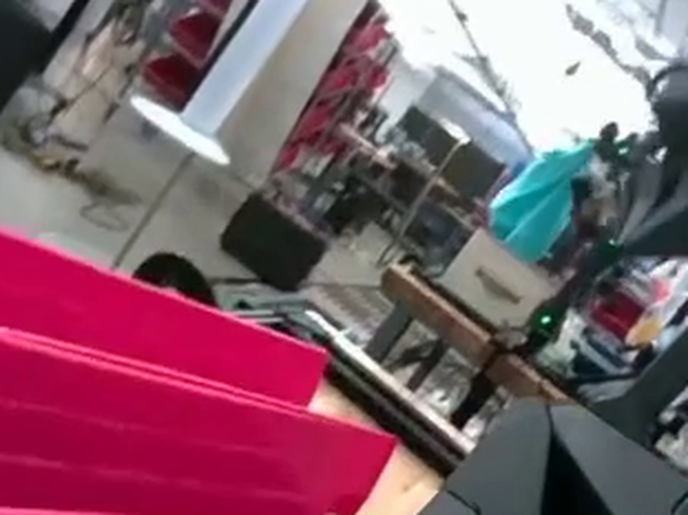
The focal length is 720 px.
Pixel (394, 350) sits 185.8 centimeters from the camera.
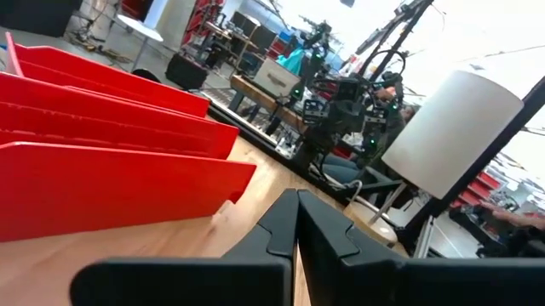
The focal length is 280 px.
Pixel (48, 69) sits 32.1 centimeters from the camera.
